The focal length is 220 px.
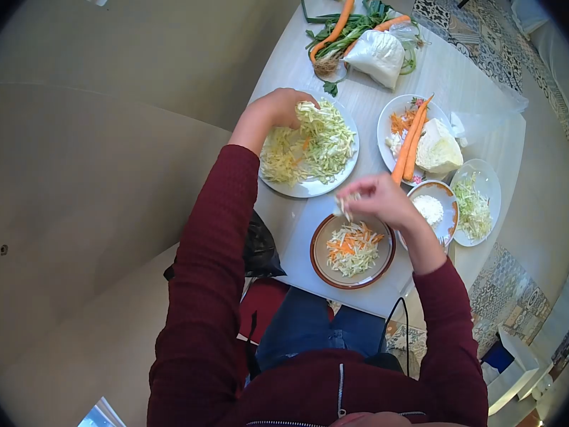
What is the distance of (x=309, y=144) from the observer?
1.420 feet

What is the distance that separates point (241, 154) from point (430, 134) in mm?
390

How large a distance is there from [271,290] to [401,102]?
83.0cm

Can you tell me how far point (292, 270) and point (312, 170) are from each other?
0.785 feet

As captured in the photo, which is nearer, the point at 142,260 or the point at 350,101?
the point at 142,260

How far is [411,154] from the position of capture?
15.42 inches

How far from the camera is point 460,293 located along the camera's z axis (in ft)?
0.86

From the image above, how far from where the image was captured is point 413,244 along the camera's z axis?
285 millimetres

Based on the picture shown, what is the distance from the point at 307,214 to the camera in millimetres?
483

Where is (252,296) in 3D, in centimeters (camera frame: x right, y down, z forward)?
(-13.7, 35.5, 88.9)

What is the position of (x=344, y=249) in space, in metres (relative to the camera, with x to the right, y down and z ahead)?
(0.124, 0.074, 0.441)

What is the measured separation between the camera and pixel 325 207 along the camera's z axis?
473 millimetres

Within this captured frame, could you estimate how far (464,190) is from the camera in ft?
1.28

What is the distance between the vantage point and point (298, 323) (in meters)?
0.52

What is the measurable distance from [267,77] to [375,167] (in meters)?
0.31

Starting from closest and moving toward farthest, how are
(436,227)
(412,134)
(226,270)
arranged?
(226,270) → (412,134) → (436,227)

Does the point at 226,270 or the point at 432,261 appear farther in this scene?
the point at 432,261

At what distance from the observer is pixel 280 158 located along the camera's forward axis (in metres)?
0.43

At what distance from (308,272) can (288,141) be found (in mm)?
305

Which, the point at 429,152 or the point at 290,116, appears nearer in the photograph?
the point at 290,116

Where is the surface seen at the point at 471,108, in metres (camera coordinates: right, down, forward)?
(0.501, -0.286, 0.371)

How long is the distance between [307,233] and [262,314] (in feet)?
1.73

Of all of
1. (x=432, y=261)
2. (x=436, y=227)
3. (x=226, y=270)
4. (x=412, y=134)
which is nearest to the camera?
(x=226, y=270)
